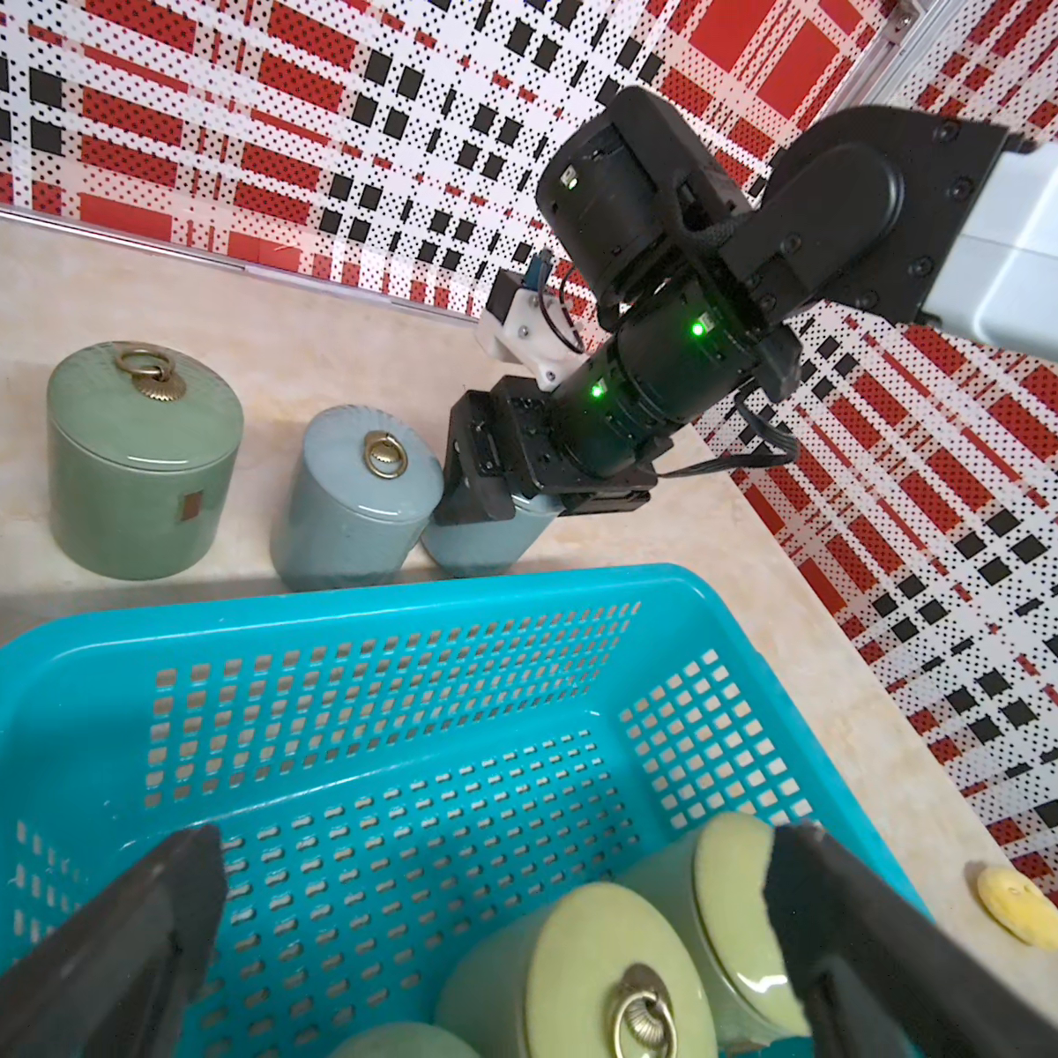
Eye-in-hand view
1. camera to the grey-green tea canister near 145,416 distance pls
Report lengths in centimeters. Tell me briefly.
Close to 26.7 cm.
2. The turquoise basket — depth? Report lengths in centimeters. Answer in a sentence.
It's 32.9 cm away.
